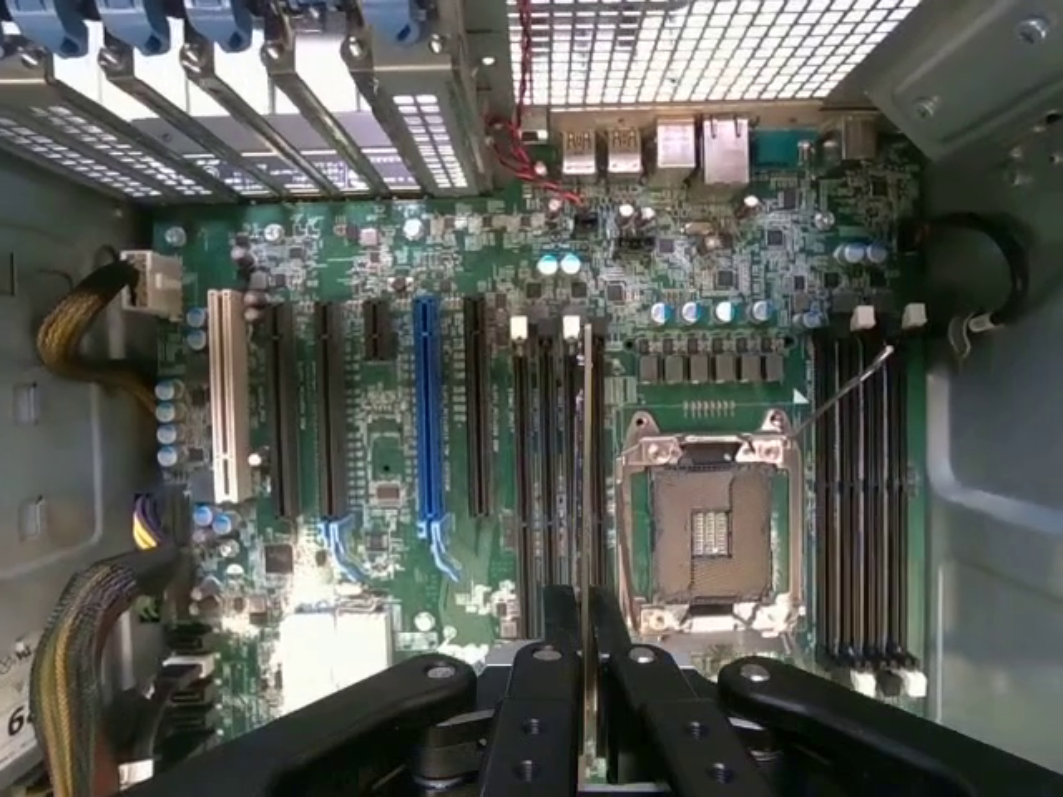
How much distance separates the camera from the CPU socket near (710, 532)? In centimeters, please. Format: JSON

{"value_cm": 27.1}

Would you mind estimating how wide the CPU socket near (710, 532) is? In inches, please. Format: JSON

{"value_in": 3.0}

